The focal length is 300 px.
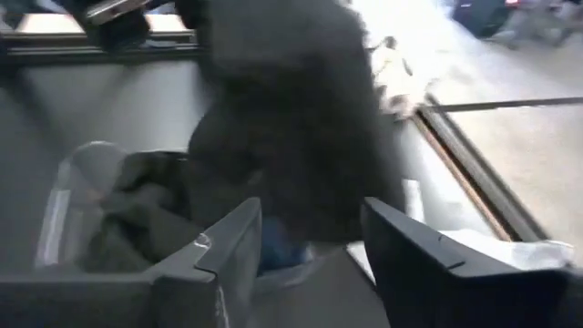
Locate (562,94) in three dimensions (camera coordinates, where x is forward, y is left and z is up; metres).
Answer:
(2.329, -2.176, 0.530)

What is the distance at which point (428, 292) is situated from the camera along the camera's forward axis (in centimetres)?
6.6

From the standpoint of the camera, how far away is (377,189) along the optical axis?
139 millimetres

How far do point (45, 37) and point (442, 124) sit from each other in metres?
0.753

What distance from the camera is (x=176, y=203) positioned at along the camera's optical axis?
316mm

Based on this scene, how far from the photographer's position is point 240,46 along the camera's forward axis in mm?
132

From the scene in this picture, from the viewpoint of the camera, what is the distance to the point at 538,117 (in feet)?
6.824

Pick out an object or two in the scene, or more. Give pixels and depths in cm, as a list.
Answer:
- basket (74, 197): 28.0 cm

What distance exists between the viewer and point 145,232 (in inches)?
11.85

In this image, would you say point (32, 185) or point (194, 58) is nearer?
point (32, 185)

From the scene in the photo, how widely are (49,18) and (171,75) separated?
31.2 centimetres

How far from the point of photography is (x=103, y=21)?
7.30 inches

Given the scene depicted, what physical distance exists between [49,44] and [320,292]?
63.4 cm

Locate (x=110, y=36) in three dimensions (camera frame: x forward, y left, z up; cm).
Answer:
(19.9, 12.1, 8.4)

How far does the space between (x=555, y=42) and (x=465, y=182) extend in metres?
3.635

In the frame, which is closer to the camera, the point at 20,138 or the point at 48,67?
the point at 20,138

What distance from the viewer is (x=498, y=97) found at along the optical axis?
2.180m

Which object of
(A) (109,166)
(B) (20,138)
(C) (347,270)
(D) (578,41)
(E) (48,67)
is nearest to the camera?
(A) (109,166)
